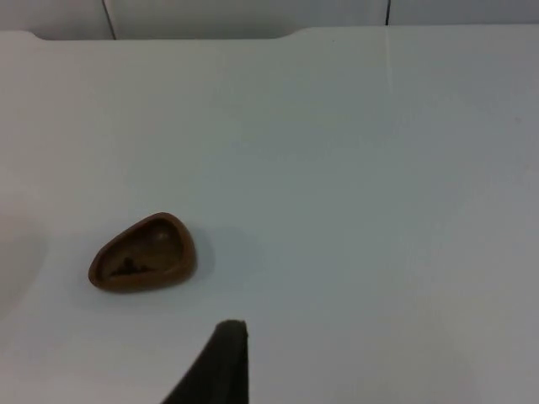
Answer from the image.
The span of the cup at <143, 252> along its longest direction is 9.3 cm.
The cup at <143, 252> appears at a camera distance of 47.7 cm.
